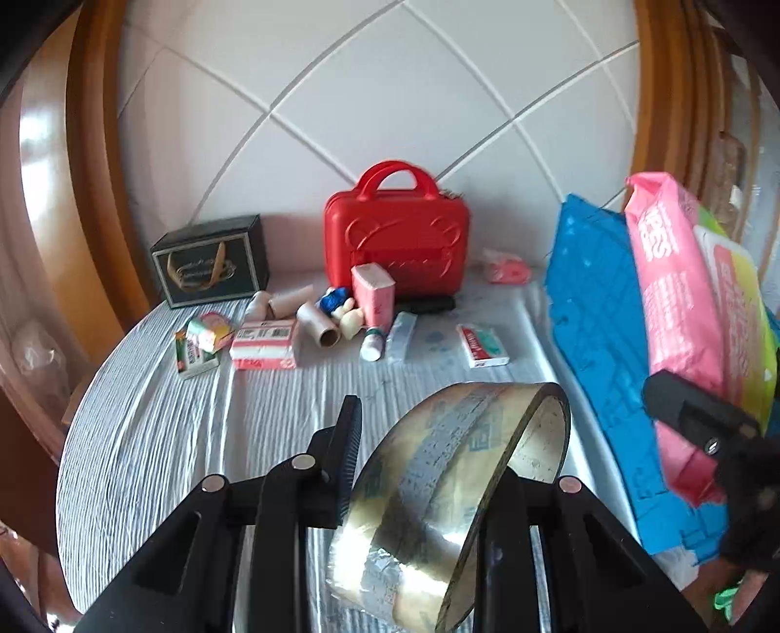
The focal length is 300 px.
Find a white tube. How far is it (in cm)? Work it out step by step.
Location: (373, 344)
Endpoints: (368, 361), (379, 328)
Size in pixels = sqrt((379 - 368)^2 + (361 - 328)^2) = 35 px
Physical size ≈ 6.3 cm
Depth = focal length * physical size / size in pixels = 300 * 6.3 / 35 = 54.0 cm
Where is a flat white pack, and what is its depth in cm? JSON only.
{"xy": [483, 346], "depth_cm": 53.4}
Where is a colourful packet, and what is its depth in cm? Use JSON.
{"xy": [212, 331], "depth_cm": 47.2}
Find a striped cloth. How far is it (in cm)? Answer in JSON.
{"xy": [146, 429], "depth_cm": 35.8}
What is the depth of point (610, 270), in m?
0.324
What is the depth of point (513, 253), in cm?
81.9
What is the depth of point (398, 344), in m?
0.506
